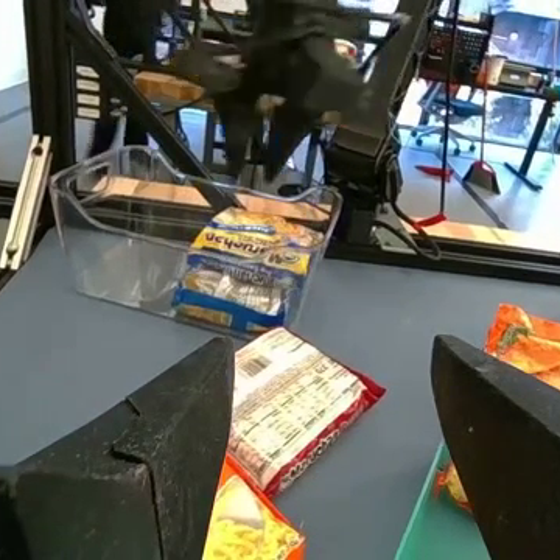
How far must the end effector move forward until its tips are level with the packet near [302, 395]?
0.218 meters forward.
